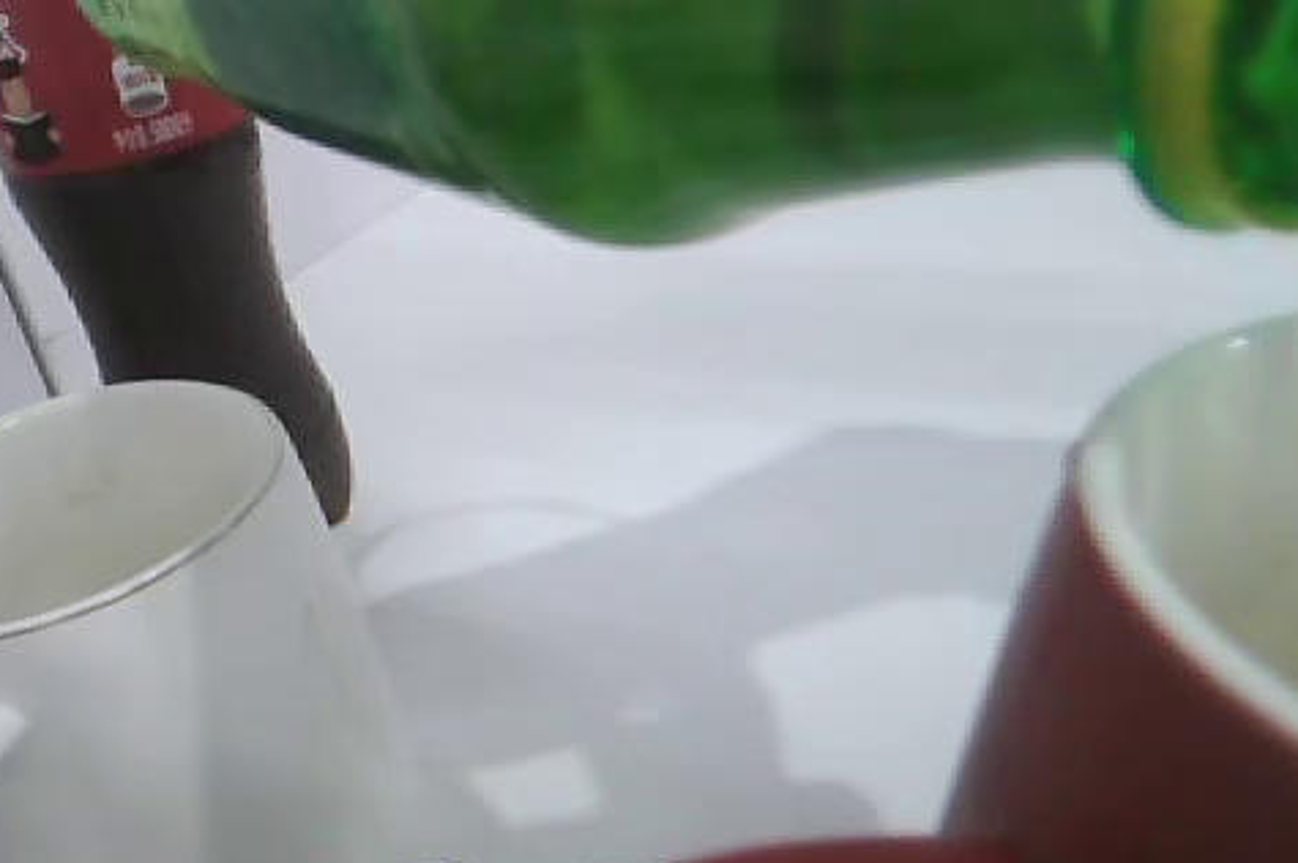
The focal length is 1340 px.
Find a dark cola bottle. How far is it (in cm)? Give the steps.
Position in the image: (159, 206)
Edge pixels: (68, 288), (267, 213)
Apparent span = sqrt((267 - 68)^2 + (288 - 213)^2) = 213 px
True span ≈ 4.8 cm
Depth = focal length * true span / apparent span = 1340 * 4.8 / 213 = 30.2 cm
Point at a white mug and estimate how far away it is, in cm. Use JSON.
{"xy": [116, 697], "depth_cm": 19.8}
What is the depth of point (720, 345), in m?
0.411
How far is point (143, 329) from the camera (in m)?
0.304
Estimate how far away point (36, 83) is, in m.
0.270
